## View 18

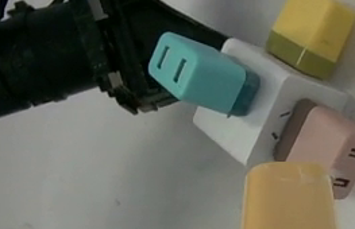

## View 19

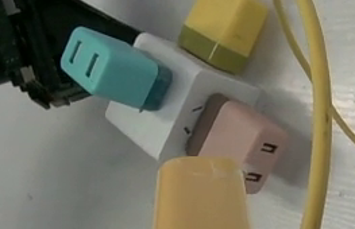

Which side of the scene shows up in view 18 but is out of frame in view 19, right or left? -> Left
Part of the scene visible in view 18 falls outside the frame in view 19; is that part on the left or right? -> Left
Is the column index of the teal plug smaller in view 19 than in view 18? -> Yes
